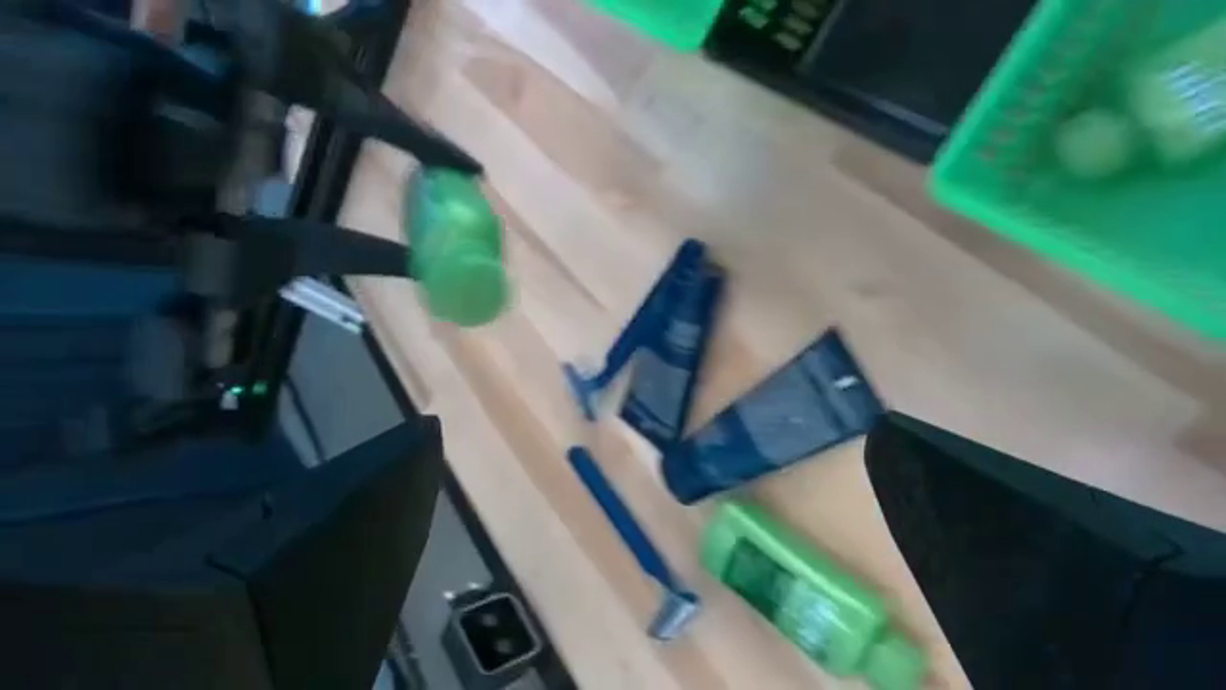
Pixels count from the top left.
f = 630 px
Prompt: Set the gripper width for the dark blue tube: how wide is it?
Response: 3.5 centimeters.

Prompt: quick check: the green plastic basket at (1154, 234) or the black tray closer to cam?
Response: The green plastic basket.

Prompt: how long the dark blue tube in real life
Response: 9.8 centimeters.

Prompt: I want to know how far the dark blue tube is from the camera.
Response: 26.3 centimeters.

